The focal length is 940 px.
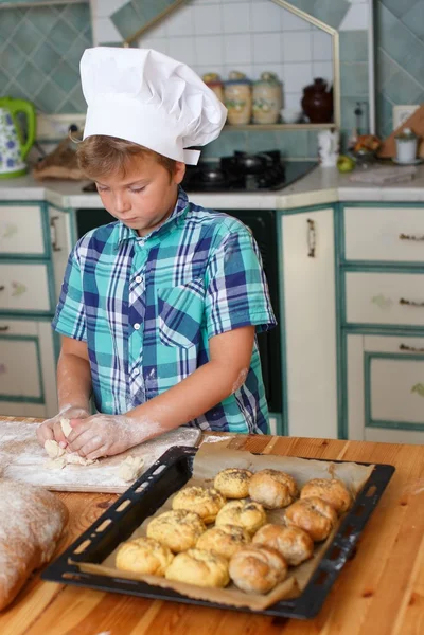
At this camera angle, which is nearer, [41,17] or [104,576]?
[104,576]

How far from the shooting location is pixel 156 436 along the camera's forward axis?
4.74ft

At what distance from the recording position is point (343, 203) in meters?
2.77

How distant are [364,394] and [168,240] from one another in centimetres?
147

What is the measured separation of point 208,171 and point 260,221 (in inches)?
13.3

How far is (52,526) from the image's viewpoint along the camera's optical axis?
113 centimetres

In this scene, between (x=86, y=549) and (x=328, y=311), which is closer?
(x=86, y=549)

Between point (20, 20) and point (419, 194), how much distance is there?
5.61ft

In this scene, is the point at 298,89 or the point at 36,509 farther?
the point at 298,89

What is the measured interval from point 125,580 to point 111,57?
797 mm

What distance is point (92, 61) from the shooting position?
4.72 ft

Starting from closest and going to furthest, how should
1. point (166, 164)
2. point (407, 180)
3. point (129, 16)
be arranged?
point (166, 164) < point (407, 180) < point (129, 16)

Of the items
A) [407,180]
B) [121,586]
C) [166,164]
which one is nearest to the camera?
[121,586]

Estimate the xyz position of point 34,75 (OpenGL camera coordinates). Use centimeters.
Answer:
(-67, 91, -354)

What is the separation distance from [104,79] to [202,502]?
69 cm

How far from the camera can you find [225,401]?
5.28 feet

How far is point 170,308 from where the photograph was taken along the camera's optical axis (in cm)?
158

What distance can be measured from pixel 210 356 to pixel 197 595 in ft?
2.16

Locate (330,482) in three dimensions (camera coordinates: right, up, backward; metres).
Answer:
(0.14, -0.20, -1.14)

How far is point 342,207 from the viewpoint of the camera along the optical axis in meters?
2.77

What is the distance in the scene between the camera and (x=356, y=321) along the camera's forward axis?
2.85 metres

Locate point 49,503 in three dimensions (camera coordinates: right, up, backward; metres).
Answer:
(-0.20, -0.23, -1.16)

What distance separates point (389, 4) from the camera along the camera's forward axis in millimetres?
3096
